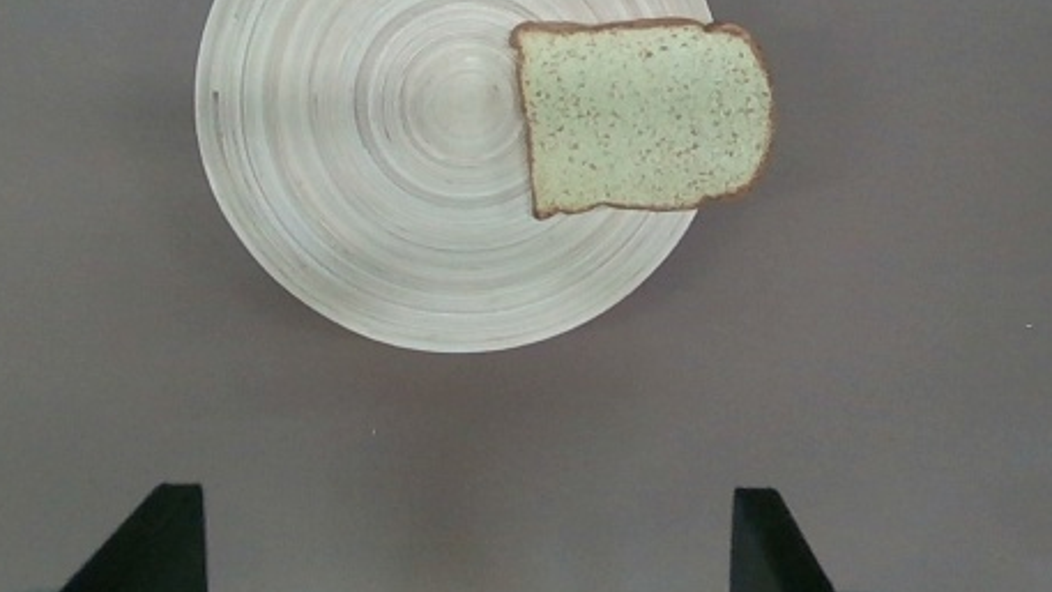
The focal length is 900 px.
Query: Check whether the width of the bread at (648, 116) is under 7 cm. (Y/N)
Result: N
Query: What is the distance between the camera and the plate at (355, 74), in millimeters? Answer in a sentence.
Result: Seen from the camera, the plate at (355, 74) lies at a depth of 521 mm.
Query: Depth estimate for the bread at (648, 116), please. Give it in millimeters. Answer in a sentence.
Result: The bread at (648, 116) sits 504 mm from the camera.
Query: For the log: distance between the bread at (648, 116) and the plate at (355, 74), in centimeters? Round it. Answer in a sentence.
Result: From the bread at (648, 116) to the plate at (355, 74) it is 17 cm.
